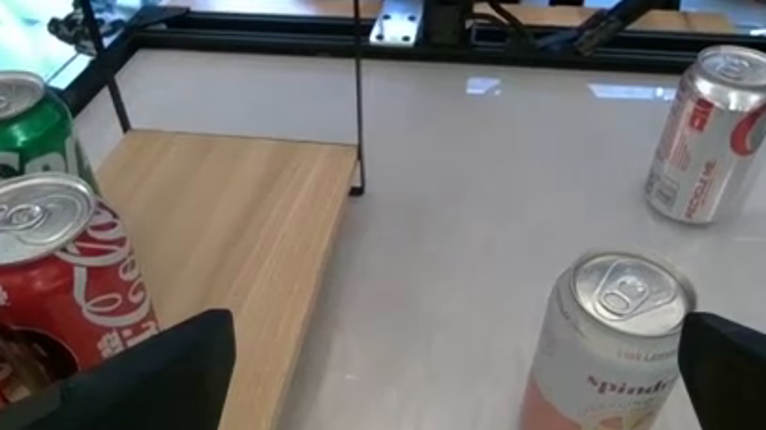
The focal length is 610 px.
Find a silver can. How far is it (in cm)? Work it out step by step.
Position in the image: (733, 89)
Opposite edges: (677, 218), (749, 49)
Apparent size = √((749 − 677)² + (218 − 49)²) = 184 px
Real size ≈ 12.9 cm
Depth = focal length × real size ÷ apparent size = 610 × 12.9 ÷ 184 = 42.8 cm
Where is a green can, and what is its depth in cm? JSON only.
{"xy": [2, 132], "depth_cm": 28.9}
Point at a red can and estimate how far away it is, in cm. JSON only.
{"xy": [47, 275], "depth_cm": 21.9}
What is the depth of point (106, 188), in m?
0.44
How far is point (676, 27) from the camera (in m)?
0.72
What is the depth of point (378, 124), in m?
0.58
